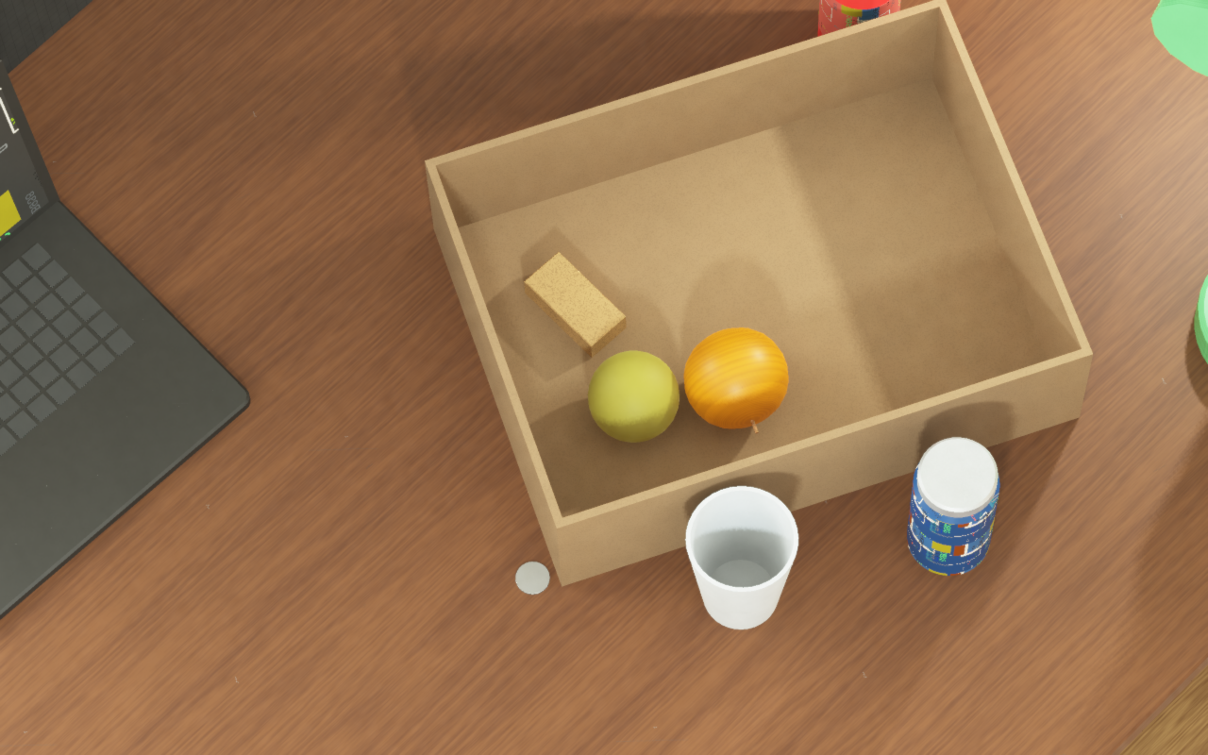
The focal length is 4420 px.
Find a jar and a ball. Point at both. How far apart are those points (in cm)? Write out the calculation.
Jar: at (952, 506), depth ≈ 306.9 cm
Ball: at (633, 396), depth ≈ 317.5 cm
Offset across the image ≈ 23.3 cm
Depth offset = 317.5 - 306.9 = 10.6 cm
Straight-line distance = sqrt(offset across the image^2 + depth offset^2) = sqrt(23.3^2 + 10.6^2) = 25.6 cm
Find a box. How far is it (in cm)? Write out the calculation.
Position in the image: (575, 304)
Edge pixels: (538, 269), (611, 340)
Apparent size = sqrt((611 - 538)^2 + (340 - 269)^2) = 102 px
Physical size ≈ 7.7 cm
Distance = focal length * physical size / apparent size = 4420 * 7.7 / 102 = 333.7 cm
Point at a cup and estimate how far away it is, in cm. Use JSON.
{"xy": [741, 554], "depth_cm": 318.5}
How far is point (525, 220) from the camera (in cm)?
330.0
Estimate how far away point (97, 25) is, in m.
3.372
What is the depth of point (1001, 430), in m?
3.204
